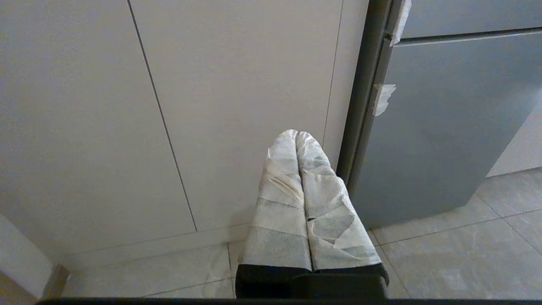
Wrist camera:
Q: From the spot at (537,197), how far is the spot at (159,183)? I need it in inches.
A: Best guess: 65 in.
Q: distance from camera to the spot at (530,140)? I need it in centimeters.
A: Its depth is about 111 cm.
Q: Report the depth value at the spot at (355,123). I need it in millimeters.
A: The depth is 834 mm.
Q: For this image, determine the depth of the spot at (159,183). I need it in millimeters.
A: About 835 mm from the camera.
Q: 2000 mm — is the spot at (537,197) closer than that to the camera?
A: Yes.
